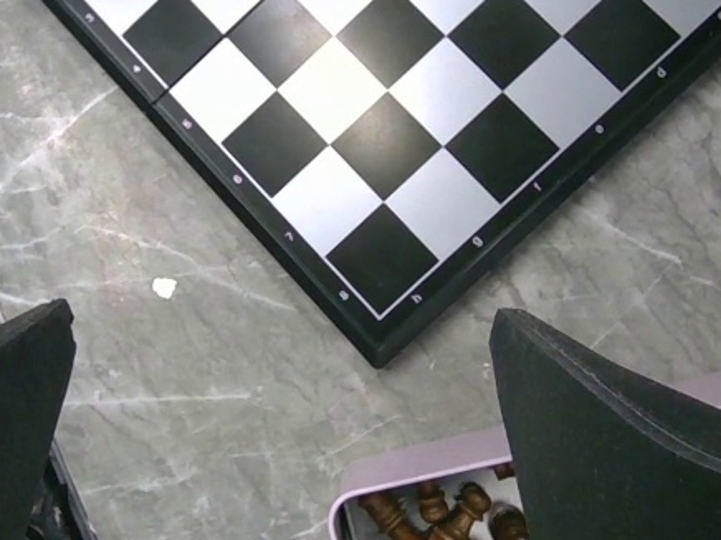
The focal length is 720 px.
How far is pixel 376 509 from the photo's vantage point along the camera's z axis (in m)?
0.28

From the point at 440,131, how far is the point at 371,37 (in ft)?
0.16

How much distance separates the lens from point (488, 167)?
11.04 inches

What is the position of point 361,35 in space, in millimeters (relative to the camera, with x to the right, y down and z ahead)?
(0, -95, 285)

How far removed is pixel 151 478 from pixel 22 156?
0.500 feet

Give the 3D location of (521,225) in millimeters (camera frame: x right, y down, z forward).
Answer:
(61, -17, 280)

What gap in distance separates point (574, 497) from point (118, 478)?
0.24 metres

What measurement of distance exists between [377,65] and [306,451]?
15.9cm

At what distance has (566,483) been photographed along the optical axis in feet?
0.36

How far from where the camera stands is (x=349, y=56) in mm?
285

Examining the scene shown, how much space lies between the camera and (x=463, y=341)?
295mm

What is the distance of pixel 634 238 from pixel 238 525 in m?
0.20

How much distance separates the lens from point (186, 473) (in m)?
0.30

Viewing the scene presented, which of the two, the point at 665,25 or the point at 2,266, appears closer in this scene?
the point at 665,25

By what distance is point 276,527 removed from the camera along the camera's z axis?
11.66 inches

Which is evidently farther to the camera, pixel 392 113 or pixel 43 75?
pixel 43 75

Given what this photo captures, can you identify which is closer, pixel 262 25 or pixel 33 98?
pixel 262 25

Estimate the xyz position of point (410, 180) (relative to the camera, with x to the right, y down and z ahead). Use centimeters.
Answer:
(1.9, -3.5, 28.2)

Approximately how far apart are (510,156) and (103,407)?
0.20m

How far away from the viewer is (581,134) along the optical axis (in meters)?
0.28

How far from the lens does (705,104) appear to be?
294 millimetres
